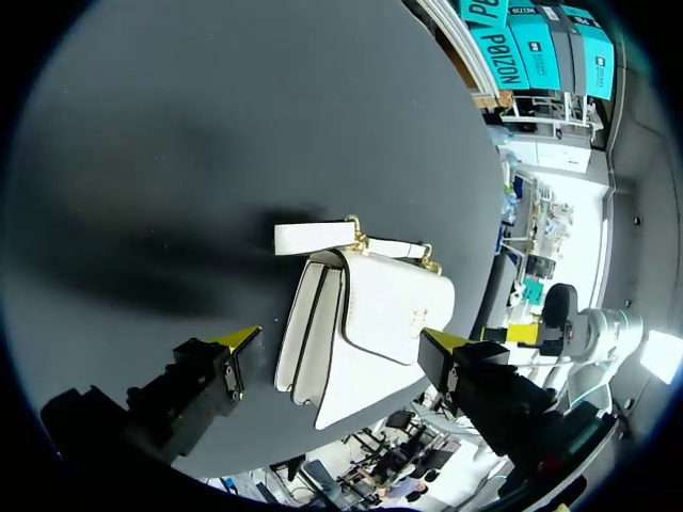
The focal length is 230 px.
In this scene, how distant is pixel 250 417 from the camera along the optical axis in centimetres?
16.4

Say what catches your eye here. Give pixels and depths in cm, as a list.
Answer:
- handbag (375, 309): 16.1 cm

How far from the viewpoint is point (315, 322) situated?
6.20 inches

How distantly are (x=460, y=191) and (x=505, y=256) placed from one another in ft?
2.84

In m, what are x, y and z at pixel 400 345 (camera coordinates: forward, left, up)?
(0.189, -0.054, -0.082)

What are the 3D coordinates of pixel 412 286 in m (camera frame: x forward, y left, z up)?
(0.197, -0.065, -0.029)

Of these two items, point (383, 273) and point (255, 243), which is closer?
point (255, 243)

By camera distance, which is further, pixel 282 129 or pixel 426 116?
pixel 426 116

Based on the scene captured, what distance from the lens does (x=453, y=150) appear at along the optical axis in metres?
0.31

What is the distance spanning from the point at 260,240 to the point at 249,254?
13 millimetres

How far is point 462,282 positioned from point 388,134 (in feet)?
1.18

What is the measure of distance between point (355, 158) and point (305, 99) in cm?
6.9

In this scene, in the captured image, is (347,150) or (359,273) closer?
(359,273)

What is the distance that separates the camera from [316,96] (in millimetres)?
149

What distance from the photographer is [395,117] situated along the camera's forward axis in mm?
209

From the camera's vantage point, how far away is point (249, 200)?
137 millimetres

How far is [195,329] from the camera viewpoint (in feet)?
0.41

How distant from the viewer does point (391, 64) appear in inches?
7.48
